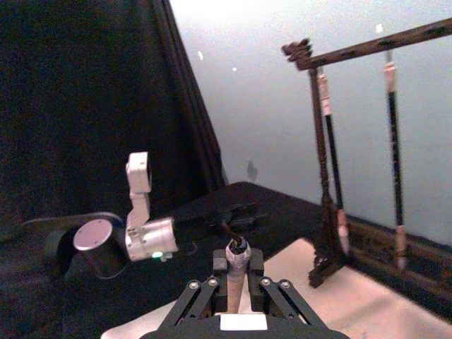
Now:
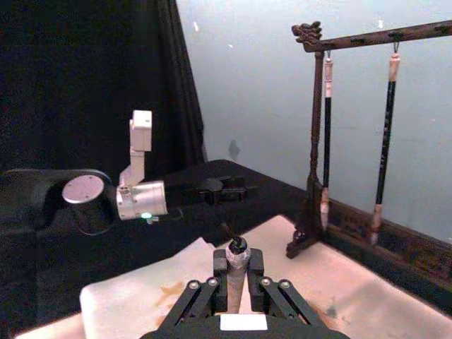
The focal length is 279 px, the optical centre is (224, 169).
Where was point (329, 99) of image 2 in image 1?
[329, 116]
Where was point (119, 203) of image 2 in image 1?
[128, 245]
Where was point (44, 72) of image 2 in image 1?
[63, 120]
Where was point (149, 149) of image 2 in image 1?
[148, 190]
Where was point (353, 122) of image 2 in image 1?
[367, 132]
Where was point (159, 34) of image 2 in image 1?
[168, 68]
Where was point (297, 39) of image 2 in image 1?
[289, 59]
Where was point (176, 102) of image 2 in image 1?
[190, 130]
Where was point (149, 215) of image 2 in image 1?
[160, 254]
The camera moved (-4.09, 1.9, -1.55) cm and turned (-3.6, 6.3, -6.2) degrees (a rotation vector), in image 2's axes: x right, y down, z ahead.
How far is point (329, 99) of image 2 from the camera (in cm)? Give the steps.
In image 1: (329, 116)
Lens distortion: small
Corrected for the turn = (329, 116) rotated by (3.6, -6.3, 6.2) degrees = (302, 110)
Parallax in x = 302 − 329 = -27 px
Pixels from centre = 302 − 224 = 78 px
Depth = (focal length × move right − pixels from centre × move ahead) / parallax = (279 × (-4.09) − 78 × (-1.55)) / (-27) = (-1141.11 − (-120.9)) / (-27) = -1020.21 / (-27) = 37.8 cm
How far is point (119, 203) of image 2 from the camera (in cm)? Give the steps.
In image 1: (128, 245)
Lens distortion: small
Corrected for the turn = (128, 245) rotated by (3.6, -6.3, 6.2) degrees = (87, 217)
Parallax in x = 87 − 119 = -32 px
Pixels from centre = 87 − 224 = -137 px
Depth = (focal length × move right − pixels from centre × move ahead) / parallax = (279 × (-4.09) − (-137) × (-1.55)) / (-32) = (-1141.11 − 212.35) / (-32) = -1353.46 / (-32) = 42.3 cm
